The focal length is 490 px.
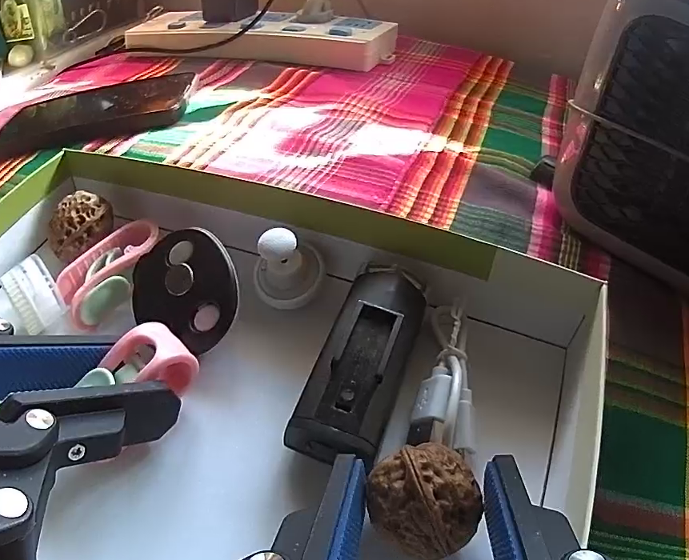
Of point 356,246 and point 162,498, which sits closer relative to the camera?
point 162,498

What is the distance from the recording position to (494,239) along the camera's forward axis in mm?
214

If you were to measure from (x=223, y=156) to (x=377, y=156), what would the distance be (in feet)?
0.272

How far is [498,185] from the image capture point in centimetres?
24.3

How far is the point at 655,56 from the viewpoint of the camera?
146 mm

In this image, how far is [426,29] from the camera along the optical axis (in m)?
0.458

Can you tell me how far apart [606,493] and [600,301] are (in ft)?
0.201

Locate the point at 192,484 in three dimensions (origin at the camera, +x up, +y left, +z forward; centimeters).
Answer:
(-5.7, 4.6, 13.1)

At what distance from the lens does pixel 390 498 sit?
10.6 centimetres

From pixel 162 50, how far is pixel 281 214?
33.2cm

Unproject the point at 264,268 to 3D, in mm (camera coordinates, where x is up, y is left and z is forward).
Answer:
(4, 28, 173)

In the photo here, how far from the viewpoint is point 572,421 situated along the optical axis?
0.127 m

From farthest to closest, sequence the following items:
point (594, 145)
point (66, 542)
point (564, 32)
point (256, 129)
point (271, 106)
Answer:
point (564, 32), point (271, 106), point (256, 129), point (594, 145), point (66, 542)

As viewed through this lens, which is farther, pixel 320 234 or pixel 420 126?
pixel 420 126

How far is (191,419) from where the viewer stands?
146 mm

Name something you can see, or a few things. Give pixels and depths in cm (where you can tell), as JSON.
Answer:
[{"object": "white cable", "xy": [457, 386]}, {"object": "walnut", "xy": [424, 510], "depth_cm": 10.2}]

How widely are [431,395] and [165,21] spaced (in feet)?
1.517

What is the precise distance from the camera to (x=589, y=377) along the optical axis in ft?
0.409
